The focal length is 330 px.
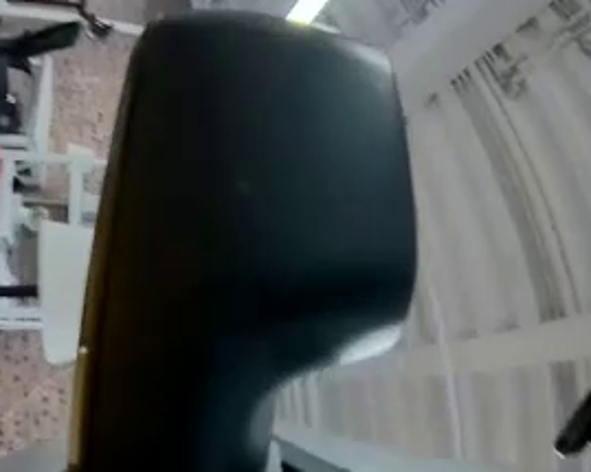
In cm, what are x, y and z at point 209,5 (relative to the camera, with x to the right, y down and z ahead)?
(-97.8, -317.5, 393.1)

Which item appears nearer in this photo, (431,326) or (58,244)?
(58,244)

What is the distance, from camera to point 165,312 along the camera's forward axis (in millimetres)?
51

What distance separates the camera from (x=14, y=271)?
161.0 cm

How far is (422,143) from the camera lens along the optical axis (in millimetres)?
2260

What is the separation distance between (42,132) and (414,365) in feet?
9.314

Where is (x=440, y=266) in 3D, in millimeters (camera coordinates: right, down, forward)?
(912, 182, 2099)

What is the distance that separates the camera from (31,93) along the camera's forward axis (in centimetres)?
169.8

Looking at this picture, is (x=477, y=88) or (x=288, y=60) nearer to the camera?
(x=288, y=60)

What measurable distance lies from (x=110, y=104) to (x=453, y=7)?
2754 mm

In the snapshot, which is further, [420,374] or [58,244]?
[420,374]

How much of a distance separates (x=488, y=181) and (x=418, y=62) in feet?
2.556

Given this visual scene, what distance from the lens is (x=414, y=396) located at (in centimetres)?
209.5

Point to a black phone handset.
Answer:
(236, 275)

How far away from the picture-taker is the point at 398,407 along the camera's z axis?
85.46 inches

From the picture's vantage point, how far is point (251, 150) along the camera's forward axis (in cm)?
5.6

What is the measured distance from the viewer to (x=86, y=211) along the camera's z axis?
6.246 ft

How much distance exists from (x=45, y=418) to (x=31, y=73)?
245.0cm
